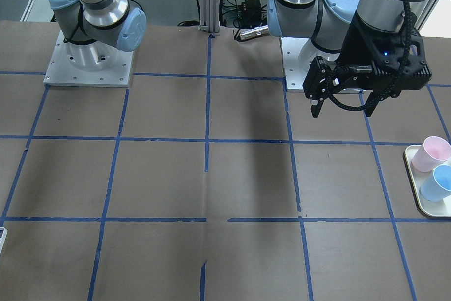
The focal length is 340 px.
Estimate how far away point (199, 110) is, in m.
1.02
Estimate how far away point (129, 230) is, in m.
0.83
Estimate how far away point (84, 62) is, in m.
1.04
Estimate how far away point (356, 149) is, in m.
0.98
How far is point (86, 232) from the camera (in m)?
0.82
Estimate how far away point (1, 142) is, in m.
0.93
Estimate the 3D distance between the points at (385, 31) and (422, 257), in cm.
62.8
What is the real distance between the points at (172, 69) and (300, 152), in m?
0.49
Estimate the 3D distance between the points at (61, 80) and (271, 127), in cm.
65.5
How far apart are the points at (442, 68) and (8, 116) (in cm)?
138.1
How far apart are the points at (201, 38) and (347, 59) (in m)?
0.80
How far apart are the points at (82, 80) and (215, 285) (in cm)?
73.0
